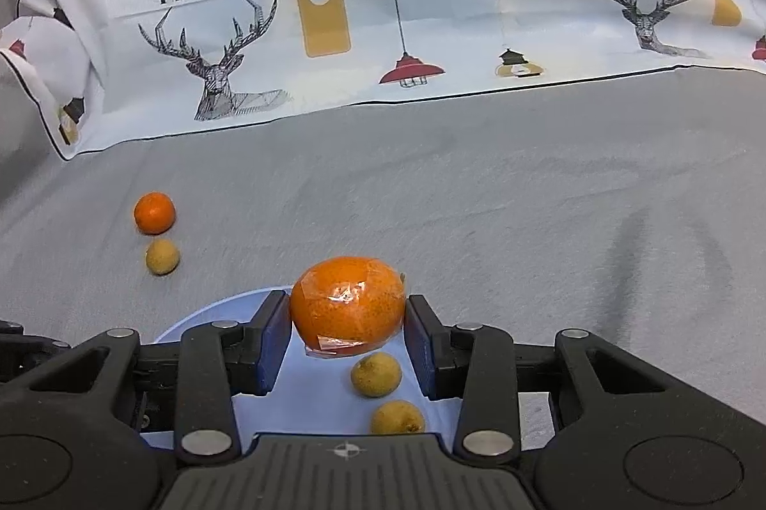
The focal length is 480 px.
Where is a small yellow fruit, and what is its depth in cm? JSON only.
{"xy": [376, 373], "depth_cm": 24.1}
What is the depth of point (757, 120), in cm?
40.3
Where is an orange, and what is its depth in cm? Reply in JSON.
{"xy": [347, 304], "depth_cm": 13.5}
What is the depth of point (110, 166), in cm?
50.6
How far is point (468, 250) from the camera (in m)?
0.337
